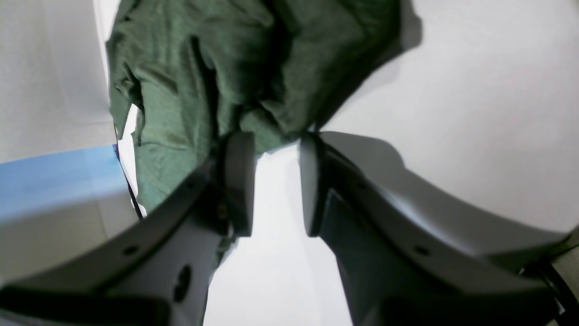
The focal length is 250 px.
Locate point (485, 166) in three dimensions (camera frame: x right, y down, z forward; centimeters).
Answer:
(5.9, 0.1, 7.3)

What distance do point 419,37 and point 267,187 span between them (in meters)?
0.114

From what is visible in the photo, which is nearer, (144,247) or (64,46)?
(144,247)

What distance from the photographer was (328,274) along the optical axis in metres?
0.134

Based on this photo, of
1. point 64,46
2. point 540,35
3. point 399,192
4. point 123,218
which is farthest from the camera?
point 123,218

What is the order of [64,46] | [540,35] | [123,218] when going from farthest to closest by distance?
1. [123,218]
2. [64,46]
3. [540,35]

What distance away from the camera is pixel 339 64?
0.092 metres

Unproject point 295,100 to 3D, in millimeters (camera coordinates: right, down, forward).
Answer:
(4, -28, 109)

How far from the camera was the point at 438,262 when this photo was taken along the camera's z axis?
0.172ft

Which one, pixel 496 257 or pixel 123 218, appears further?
pixel 123 218

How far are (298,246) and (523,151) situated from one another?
11.3 centimetres

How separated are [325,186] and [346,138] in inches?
1.07

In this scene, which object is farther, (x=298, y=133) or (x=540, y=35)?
(x=298, y=133)

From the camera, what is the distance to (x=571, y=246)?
62 mm

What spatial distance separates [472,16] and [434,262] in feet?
0.217

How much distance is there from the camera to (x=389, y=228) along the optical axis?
0.063m

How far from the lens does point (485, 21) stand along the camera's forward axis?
0.065m

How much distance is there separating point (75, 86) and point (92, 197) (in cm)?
37.6

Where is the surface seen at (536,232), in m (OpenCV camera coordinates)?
(0.068, 0.019, 0.066)

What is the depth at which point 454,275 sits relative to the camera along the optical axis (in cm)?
4.9

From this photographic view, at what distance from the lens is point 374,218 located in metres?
0.067

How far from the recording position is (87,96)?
2.143 ft
